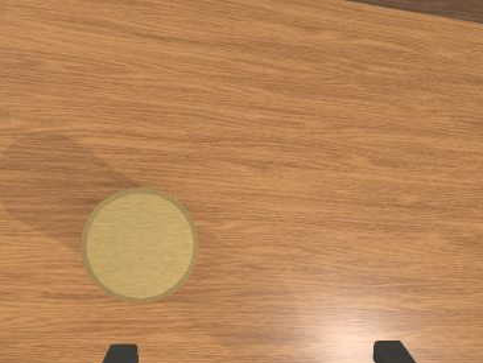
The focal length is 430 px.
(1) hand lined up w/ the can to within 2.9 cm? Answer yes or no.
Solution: no
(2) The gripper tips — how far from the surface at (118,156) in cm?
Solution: Roughly 27.1 cm.
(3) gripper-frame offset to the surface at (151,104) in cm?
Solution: 7.6 cm left, 7.9 cm up and 26.5 cm forward, gripper frame.
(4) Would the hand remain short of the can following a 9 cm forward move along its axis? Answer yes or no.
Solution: yes
